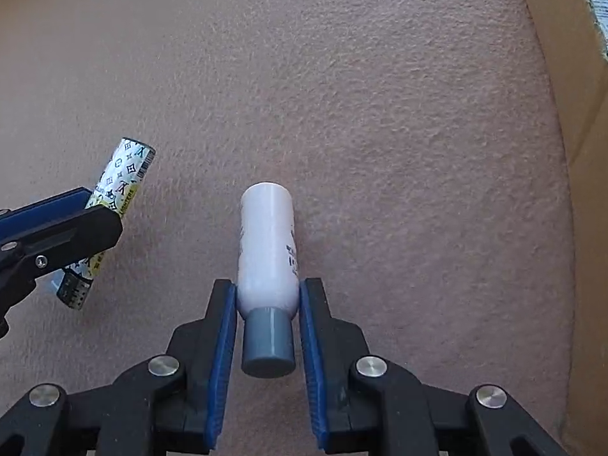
Q1. Quick check: width of the small white bottle at (267,251)? [meters]
A1. Approximately 0.02 m.

Q2. Could you work out the distance between the open cardboard box at (576,105) and the small white bottle at (267,251)? [meters]
A2. Approximately 0.12 m.

